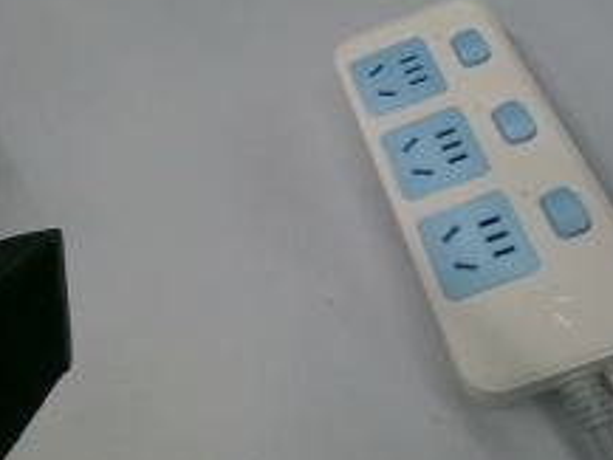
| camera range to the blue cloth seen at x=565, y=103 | No blue cloth visible |
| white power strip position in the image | x=492, y=204 |
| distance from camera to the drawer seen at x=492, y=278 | Not in view |
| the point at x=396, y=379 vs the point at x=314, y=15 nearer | The point at x=396, y=379 |
